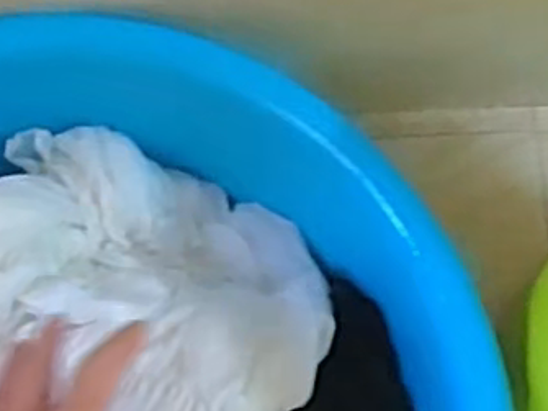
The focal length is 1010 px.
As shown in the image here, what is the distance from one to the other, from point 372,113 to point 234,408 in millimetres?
289

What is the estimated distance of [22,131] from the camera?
625 millimetres

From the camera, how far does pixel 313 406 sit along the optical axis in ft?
1.762

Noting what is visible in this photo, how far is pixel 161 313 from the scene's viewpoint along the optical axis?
56.6 cm

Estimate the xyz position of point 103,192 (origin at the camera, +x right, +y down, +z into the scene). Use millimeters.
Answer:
(-103, -8, 609)

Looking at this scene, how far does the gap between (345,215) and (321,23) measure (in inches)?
4.45

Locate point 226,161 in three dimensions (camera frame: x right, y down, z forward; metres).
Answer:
(-0.030, -0.028, 0.641)

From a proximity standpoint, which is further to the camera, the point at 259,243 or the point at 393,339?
the point at 259,243

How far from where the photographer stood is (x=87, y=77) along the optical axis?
61.9 centimetres

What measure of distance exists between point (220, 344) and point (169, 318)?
0.034m

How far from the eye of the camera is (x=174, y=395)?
20.39 inches

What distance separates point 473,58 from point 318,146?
0.152 meters

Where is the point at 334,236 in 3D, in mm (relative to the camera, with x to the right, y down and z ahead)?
(37, 19, 619)

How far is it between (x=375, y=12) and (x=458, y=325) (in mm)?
188

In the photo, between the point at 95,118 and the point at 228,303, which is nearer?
the point at 228,303

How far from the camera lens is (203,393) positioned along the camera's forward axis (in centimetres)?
52.3

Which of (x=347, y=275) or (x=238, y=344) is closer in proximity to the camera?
(x=238, y=344)

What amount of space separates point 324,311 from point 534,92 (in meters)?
0.253

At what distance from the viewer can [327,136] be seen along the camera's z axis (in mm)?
570

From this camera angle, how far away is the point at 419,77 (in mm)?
699

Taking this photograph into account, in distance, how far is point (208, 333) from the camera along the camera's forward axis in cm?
55.8
